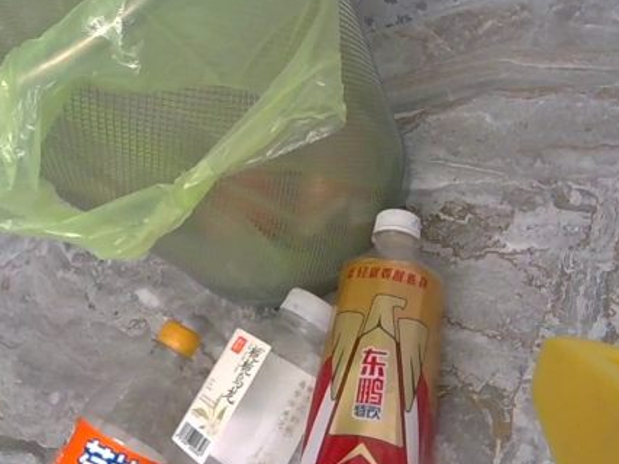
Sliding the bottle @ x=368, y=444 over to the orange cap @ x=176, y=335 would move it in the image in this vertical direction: up.
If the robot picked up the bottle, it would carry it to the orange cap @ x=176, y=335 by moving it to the left in the frame.
